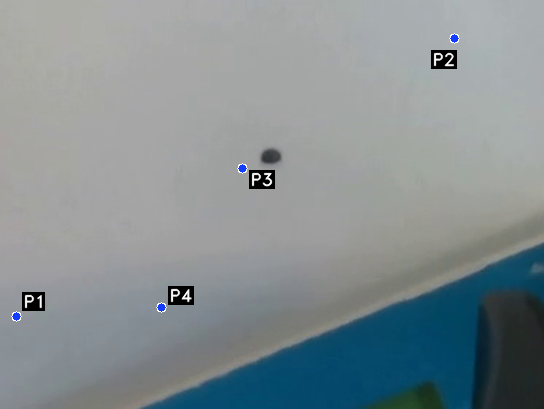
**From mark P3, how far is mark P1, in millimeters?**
44 mm

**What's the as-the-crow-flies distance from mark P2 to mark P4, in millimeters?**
65 mm

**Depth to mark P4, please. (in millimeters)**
147 mm

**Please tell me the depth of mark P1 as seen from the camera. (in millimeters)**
149 mm

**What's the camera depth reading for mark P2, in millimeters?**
142 mm

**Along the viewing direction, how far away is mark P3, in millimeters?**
145 mm

